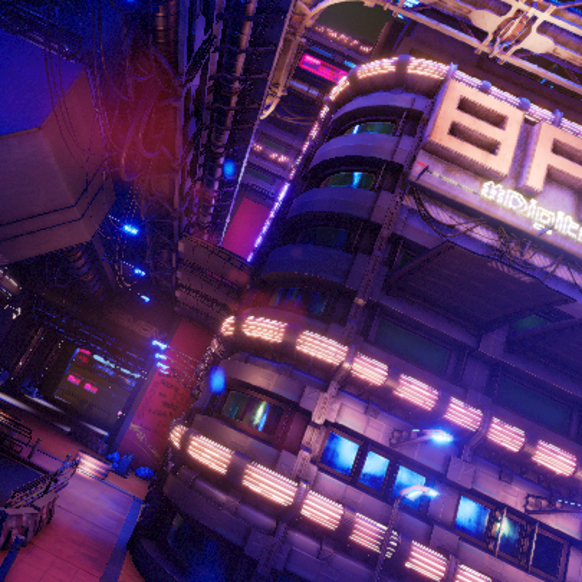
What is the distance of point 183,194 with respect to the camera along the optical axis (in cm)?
2297

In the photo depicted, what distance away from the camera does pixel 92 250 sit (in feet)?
97.7

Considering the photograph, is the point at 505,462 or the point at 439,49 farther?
the point at 439,49

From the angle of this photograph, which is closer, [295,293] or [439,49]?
[295,293]

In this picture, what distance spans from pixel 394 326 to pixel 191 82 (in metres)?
11.8

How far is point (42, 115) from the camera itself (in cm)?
1323

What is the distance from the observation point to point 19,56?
44.4 feet

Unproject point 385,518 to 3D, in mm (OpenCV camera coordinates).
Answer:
(2904, 7302, 16078)

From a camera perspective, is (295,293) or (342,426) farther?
(295,293)

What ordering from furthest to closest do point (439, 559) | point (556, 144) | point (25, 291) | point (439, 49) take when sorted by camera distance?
point (25, 291)
point (439, 49)
point (556, 144)
point (439, 559)

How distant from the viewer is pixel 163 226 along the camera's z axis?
26.2 metres

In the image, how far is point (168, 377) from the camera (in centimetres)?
3792

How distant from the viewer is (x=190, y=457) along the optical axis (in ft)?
52.8

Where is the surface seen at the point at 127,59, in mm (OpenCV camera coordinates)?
(-4268, -6015, 11076)

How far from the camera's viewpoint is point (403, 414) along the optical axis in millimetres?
17300

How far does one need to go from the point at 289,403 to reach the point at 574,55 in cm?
1782

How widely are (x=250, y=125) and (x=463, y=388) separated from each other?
47.5ft

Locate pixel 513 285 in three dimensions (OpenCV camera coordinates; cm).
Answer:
(667, -24, 1532)

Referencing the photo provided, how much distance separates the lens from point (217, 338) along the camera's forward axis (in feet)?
69.5

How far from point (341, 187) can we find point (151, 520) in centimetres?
1519

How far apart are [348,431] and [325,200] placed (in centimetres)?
920

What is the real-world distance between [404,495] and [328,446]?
3094mm

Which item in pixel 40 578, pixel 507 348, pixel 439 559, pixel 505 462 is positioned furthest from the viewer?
pixel 507 348
